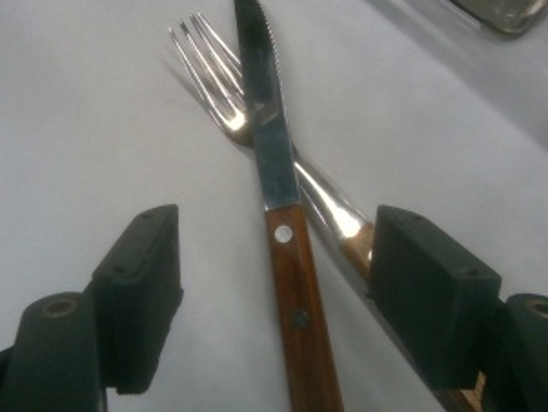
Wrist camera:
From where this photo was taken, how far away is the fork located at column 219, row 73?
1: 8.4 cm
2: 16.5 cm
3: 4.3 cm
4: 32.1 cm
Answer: 2: 16.5 cm
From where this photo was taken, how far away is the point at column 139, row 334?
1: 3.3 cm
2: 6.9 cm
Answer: 2: 6.9 cm
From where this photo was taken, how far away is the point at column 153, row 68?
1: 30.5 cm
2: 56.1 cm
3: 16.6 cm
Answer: 3: 16.6 cm
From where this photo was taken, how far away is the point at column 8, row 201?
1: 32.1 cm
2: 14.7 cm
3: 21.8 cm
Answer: 2: 14.7 cm
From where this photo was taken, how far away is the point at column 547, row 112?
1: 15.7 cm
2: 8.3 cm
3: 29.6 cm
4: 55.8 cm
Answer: 1: 15.7 cm
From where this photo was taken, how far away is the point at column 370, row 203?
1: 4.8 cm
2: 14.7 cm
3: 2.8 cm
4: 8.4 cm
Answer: 2: 14.7 cm
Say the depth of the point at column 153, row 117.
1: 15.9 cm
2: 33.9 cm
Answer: 1: 15.9 cm
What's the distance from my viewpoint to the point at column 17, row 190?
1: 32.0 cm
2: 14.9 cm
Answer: 2: 14.9 cm
